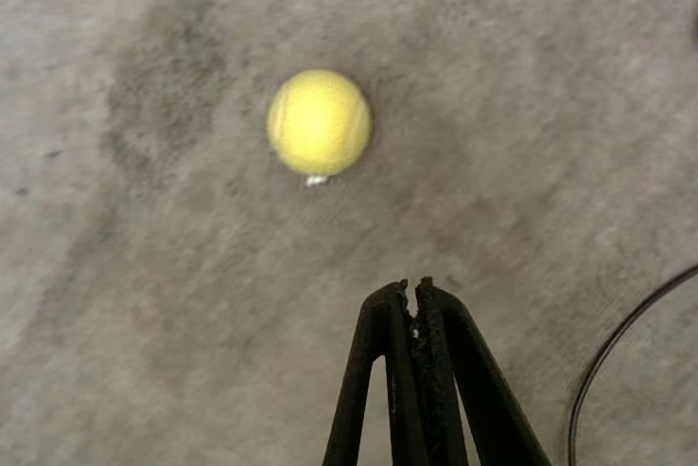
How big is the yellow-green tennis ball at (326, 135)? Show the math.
Real size: about 6.2 cm
Opposite edges: (291, 79), (346, 167)
Apparent size = sqrt((346 - 291)^2 + (167 - 79)^2) = 104 px
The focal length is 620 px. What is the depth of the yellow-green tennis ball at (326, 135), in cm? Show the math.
Distance = focal length * real size / apparent size = 620 * 6.2 / 104 = 37.0 cm
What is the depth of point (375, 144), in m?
0.431
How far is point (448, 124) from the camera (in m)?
0.429
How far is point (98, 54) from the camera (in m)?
0.398
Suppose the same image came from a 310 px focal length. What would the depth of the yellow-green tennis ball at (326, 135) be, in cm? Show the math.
Distance = focal length * real size / apparent size = 310 * 6.2 / 104 = 18.5 cm
